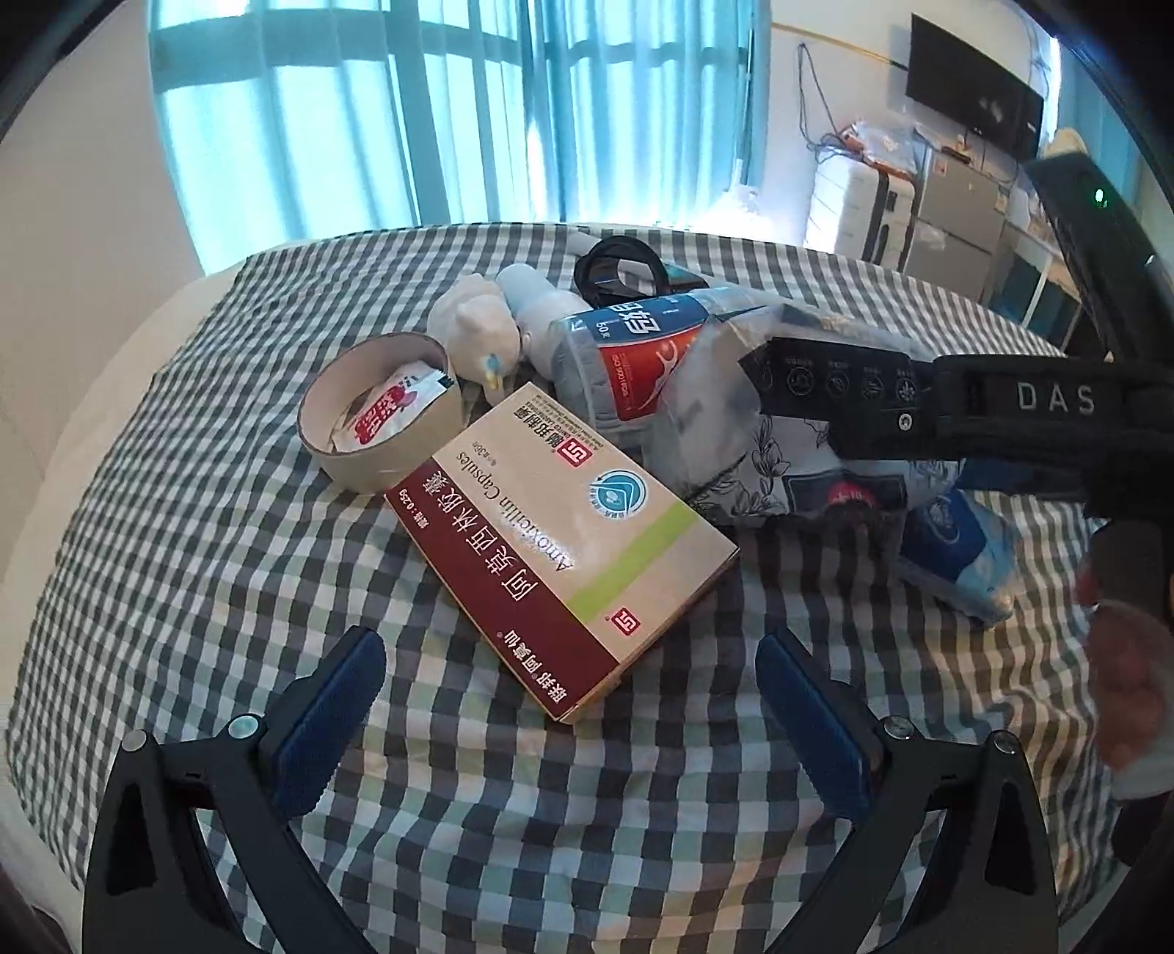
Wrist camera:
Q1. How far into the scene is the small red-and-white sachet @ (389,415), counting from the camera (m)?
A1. 0.186 metres

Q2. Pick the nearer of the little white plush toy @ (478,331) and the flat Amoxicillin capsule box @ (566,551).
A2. the flat Amoxicillin capsule box

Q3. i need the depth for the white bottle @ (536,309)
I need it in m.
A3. 0.211 metres

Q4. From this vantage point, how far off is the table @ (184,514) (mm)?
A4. 186 millimetres

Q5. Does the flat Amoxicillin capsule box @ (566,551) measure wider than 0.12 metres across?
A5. no

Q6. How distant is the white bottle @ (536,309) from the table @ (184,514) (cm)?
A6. 22.5 centimetres

